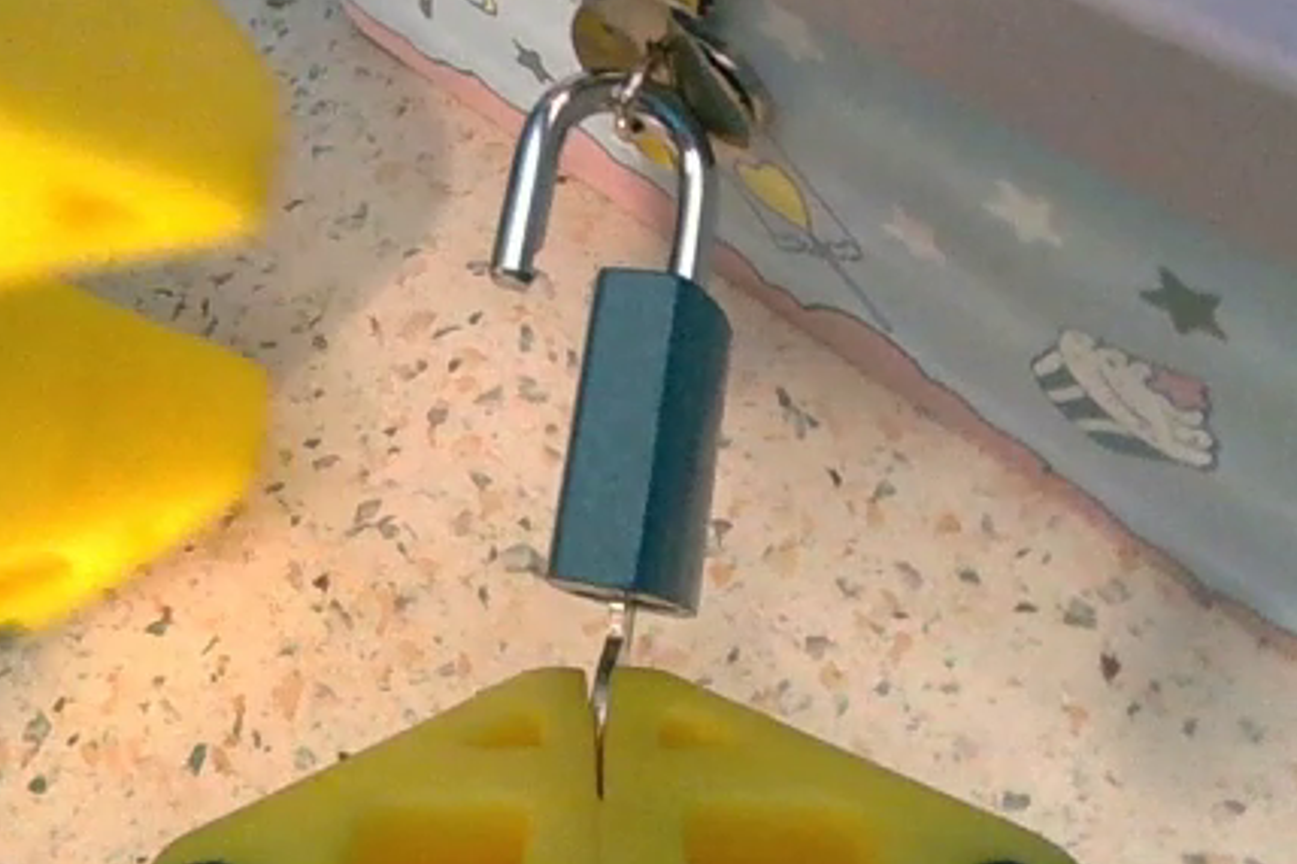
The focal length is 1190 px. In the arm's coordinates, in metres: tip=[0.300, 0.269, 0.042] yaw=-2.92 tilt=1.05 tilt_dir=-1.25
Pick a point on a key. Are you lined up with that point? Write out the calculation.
Key: pixel (604, 686)
Going straight down, the gripper lands at: (657, 811)
Error right in the image ~ 0.001 m
Error up in the image ~ 0.002 m
Image right, in the arm's axes = (cos(yaw), sin(yaw)) = (cos(-2.92), sin(-2.92)) = (-0.976, -0.220)
Image up, in the arm's axes = (-sin(yaw), cos(yaw)) = (0.220, -0.976)
Move = error right * image right + error up * image up = 0.001 * (-0.976, -0.220) + 0.002 * (0.220, -0.976) = (-0.001, -0.002) m
Target = tip + move = (0.300, 0.269) + (-0.001, -0.002) = (0.299, 0.267) m
Length of the move = sqrt((-0.001)**2 + (-0.002)**2) = 0.002 m
Lined up (within 0.02 m)? 0.002 < 0.02, so yes
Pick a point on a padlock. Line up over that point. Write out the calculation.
Padlock: pixel (640, 438)
Going straight down, the gripper lands at: (657, 811)
Error right in the image ~ 0.006 m
Error up in the image ~ 0.020 m
Image right, in the arm's axes = (cos(yaw), sin(yaw)) = (cos(-2.92), sin(-2.92)) = (-0.976, -0.220)
Image up, in the arm's axes = (-sin(yaw), cos(yaw)) = (0.220, -0.976)
Move = error right * image right + error up * image up = 0.006 * (-0.976, -0.220) + 0.020 * (0.220, -0.976) = (-0.001, -0.021) m
Target = tip + move = (0.300, 0.269) + (-0.001, -0.021) = (0.299, 0.248) m
Length of the move = sqrt((-0.001)**2 + (-0.021)**2) = 0.021 m
Already lined up (within 0.02 m)? 0.021 >= 0.02, so no
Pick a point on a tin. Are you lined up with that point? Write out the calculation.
Tin: pixel (1131, 13)
Going straight down, the gripper lands at: (657, 811)
Error right in the image ~ 0.039 m
Error up in the image ~ 0.029 m
Image right, in the arm's axes = (cos(yaw), sin(yaw)) = (cos(-2.92), sin(-2.92)) = (-0.976, -0.220)
Image up, in the arm's axes = (-sin(yaw), cos(yaw)) = (0.220, -0.976)
Move = error right * image right + error up * image up = 0.039 * (-0.976, -0.220) + 0.029 * (0.220, -0.976) = (-0.032, -0.037) m
Target = tip + move = (0.300, 0.269) + (-0.032, -0.037) = (0.268, 0.232) m
Length of the move = sqrt((-0.032)**2 + (-0.037)**2) = 0.049 m
Lined up (within 0.02 m)? 0.049 >= 0.02, so no
